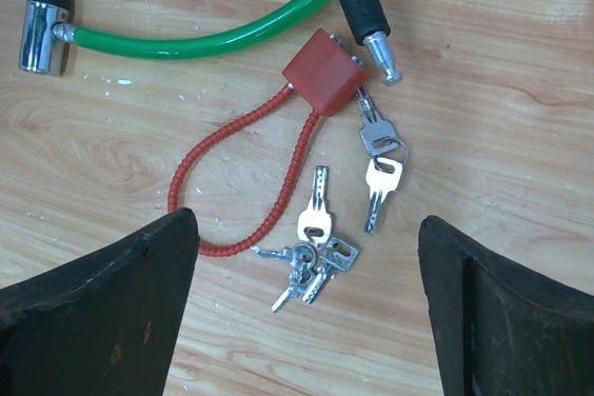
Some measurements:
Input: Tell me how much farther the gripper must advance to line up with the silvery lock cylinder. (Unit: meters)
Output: About 0.133 metres along the axis.
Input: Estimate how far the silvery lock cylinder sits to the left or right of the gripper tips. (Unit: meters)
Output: Something like 0.157 metres to the left.
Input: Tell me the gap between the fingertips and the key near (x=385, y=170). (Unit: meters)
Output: Estimated at 0.094 metres.
